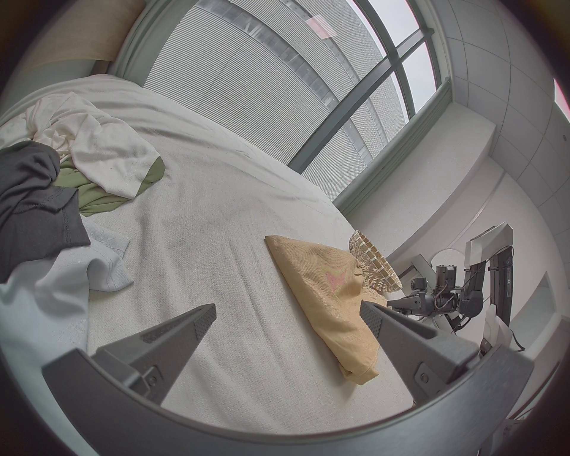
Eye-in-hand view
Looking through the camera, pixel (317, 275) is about 24.3 centimetres away.
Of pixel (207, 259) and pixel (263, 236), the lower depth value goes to pixel (207, 259).
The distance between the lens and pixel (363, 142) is 137.7 centimetres.
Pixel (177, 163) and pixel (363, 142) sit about 172.0 centimetres from each other.
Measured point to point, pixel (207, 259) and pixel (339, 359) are 21.6 centimetres apart.
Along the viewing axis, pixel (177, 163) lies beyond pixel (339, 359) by 9.9 centimetres.
